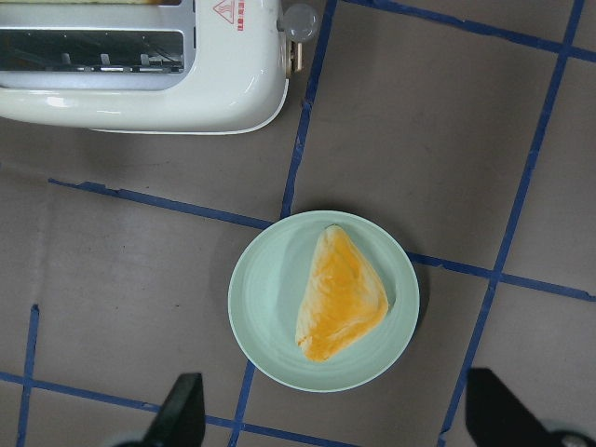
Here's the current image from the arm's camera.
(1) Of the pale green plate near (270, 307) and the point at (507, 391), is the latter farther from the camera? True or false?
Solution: false
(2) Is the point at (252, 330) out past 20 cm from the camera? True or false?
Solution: true
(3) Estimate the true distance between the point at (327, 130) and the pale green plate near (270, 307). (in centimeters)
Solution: About 19.3 cm, straight-line.
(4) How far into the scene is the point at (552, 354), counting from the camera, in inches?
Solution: It's about 18.8 in away.
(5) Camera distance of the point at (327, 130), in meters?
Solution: It's 0.434 m away.
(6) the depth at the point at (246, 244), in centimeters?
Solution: It's about 45.6 cm away.
